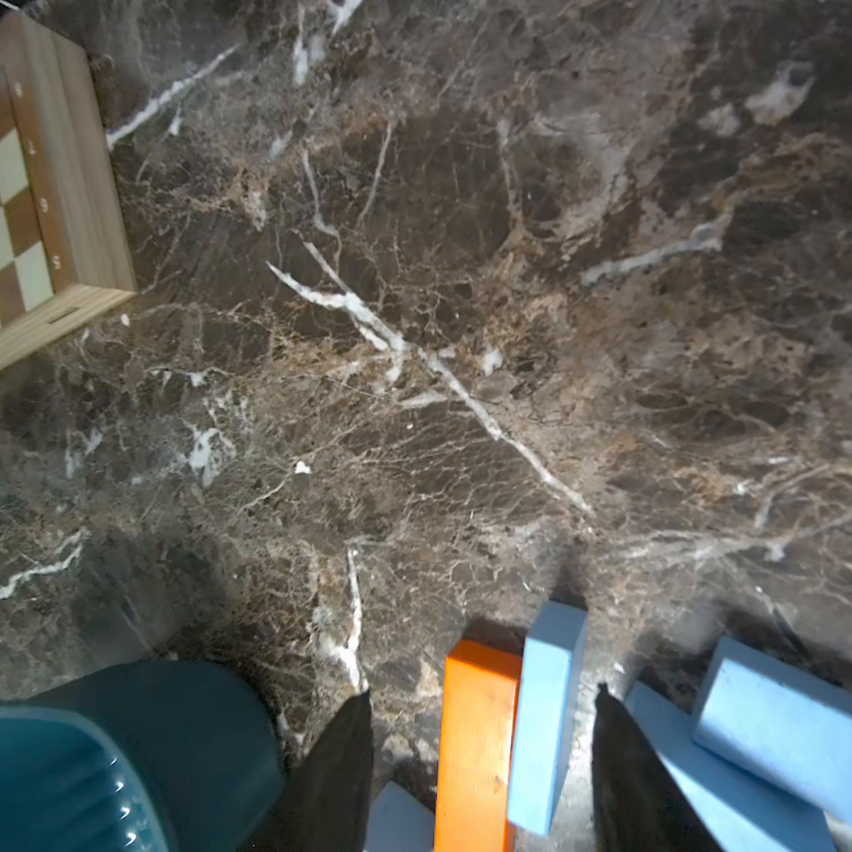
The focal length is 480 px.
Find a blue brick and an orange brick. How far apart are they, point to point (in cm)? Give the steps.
Blue brick: at (549, 701), depth ≈ 14.9 cm
Orange brick: at (475, 745), depth ≈ 17.6 cm
Offset in the image plane ≈ 3.7 cm
Depth offset = 17.6 - 14.9 = 2.7 cm
Straight-line distance = √(offset in the image plane² + depth offset²) = √(3.7² + 2.7²) = 4.6 cm
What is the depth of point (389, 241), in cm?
18.8
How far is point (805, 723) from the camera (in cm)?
13.4
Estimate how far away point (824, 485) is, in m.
0.139
